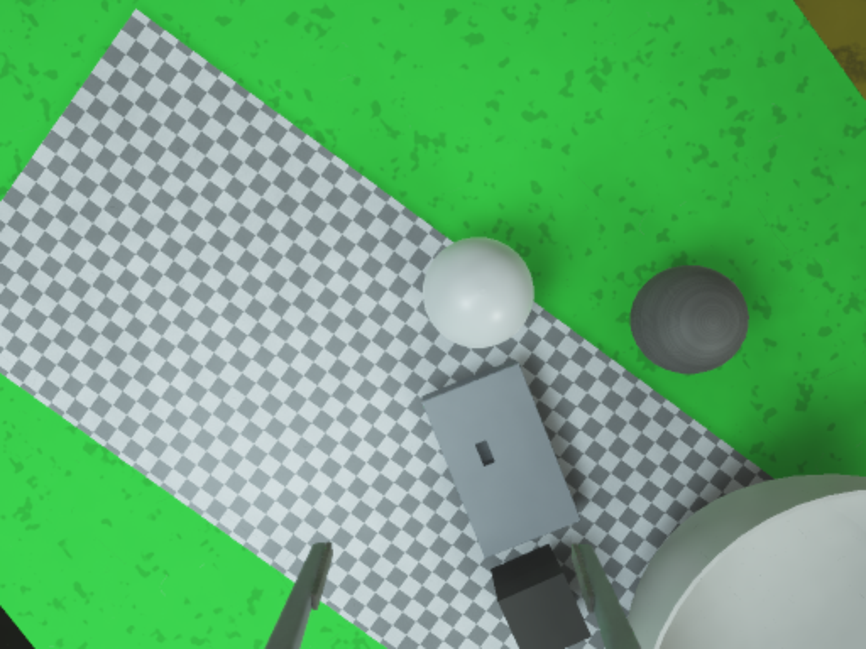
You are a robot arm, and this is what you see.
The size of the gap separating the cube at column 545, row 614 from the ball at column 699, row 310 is 11.7 cm.
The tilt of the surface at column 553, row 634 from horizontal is 0°.
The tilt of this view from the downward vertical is 2°.
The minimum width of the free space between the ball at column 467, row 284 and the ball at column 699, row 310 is 5.4 cm.
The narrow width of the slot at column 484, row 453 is 0.7 cm.
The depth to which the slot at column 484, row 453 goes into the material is 0.8 cm.
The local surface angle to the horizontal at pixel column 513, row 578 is 90°.
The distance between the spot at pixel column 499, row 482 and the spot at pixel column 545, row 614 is 6.9 cm.
